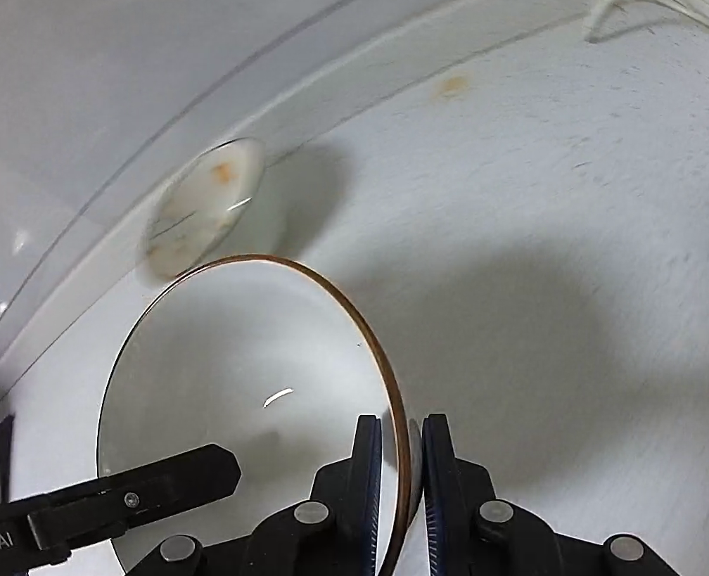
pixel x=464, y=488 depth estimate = 0.08 meters.
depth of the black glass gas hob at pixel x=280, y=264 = No black glass gas hob visible.
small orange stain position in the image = x=451, y=86
